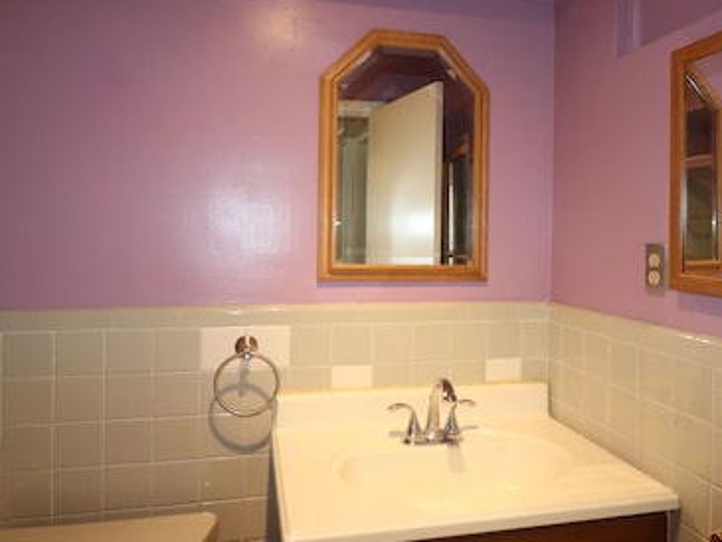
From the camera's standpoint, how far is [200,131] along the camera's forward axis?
152 cm

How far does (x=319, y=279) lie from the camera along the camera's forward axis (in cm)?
158

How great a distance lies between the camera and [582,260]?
5.03 feet

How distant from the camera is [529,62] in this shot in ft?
5.45

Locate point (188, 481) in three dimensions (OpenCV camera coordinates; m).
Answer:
(-0.44, 0.55, 1.55)

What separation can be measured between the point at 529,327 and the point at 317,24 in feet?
3.44

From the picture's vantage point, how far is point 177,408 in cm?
154

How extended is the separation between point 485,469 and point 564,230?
695 mm

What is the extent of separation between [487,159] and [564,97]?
283 mm

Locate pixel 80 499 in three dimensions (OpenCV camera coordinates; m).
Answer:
(-0.70, 0.57, 1.51)

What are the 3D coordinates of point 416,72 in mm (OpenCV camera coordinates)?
(160, -564, 1605)

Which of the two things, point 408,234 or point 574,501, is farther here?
point 408,234

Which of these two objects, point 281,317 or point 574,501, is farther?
point 281,317

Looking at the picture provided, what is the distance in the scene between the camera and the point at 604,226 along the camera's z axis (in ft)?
4.72

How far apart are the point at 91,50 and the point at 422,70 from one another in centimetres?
86

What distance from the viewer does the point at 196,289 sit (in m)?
1.54

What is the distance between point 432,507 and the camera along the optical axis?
1073 millimetres

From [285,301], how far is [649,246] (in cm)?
92

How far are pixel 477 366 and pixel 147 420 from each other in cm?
90

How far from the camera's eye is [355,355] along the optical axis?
5.25ft
